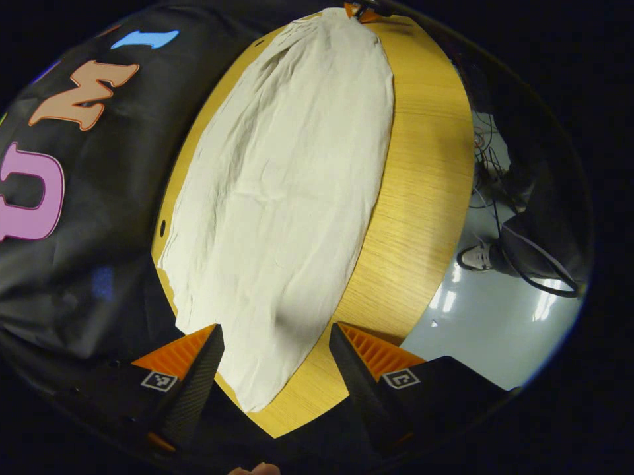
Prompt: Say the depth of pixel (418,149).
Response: approx. 130 millimetres

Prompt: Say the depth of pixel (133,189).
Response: approx. 452 millimetres

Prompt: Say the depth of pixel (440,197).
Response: approx. 120 millimetres

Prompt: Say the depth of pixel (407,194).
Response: approx. 134 millimetres

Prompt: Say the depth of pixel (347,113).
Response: approx. 165 millimetres

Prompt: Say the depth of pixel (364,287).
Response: approx. 142 millimetres

